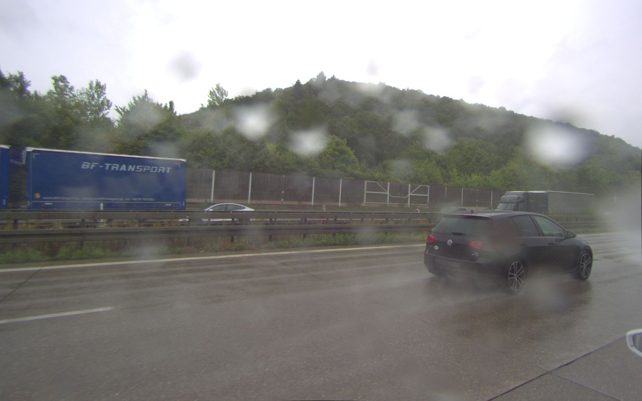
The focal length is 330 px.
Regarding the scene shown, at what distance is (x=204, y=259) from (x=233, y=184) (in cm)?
2667

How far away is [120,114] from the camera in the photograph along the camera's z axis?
3331 centimetres

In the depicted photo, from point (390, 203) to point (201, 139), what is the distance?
86.8 ft

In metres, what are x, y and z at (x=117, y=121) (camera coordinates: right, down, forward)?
(-21.07, -7.97, 33.70)

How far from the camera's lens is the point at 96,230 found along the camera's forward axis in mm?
8637

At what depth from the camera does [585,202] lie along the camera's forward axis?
965 inches

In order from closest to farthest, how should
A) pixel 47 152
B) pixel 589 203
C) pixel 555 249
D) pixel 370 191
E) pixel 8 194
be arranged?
1. pixel 555 249
2. pixel 8 194
3. pixel 47 152
4. pixel 589 203
5. pixel 370 191

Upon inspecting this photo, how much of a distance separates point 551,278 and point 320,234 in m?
8.03

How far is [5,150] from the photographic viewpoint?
16.9 m

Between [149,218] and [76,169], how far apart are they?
1015cm

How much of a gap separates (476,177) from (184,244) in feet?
189

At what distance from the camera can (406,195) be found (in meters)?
48.6

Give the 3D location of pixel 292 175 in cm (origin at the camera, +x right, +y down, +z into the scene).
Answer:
(-375, -312, 3928)

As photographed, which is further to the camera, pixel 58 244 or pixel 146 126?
pixel 146 126

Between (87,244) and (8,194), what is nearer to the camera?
(87,244)

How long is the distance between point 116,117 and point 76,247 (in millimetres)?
39187

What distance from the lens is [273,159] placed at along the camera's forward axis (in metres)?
38.0

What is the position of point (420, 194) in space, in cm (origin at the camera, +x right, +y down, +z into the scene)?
(1471, -124, 5014)

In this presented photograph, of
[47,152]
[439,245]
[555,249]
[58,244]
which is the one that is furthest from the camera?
[47,152]

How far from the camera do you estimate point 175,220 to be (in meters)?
10.4

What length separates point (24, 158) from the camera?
1729cm

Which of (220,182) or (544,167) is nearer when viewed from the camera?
(220,182)

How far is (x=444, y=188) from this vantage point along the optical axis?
173 feet
